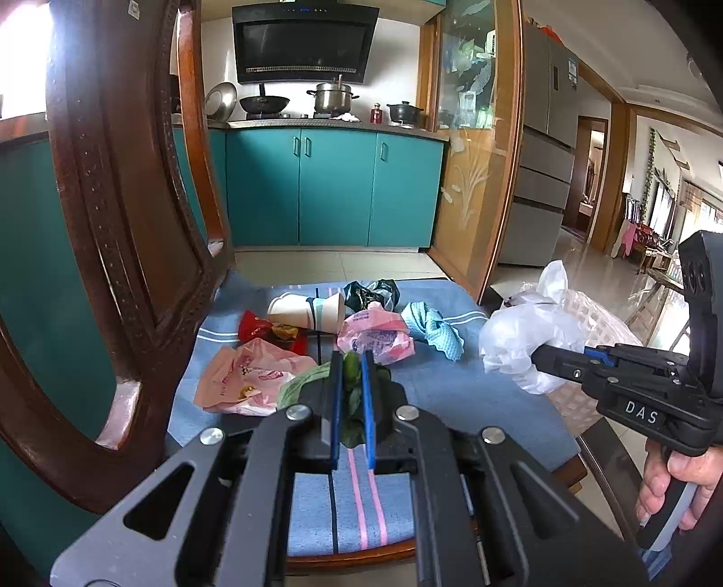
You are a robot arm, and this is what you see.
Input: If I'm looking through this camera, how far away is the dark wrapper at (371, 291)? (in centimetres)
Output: 38
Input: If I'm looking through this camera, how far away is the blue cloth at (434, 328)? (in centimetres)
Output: 33
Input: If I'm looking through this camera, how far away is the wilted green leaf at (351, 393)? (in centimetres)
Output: 10
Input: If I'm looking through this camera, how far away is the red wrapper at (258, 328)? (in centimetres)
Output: 32
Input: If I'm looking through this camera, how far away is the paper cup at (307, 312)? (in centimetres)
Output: 34
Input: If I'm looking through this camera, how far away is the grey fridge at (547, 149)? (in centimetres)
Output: 134
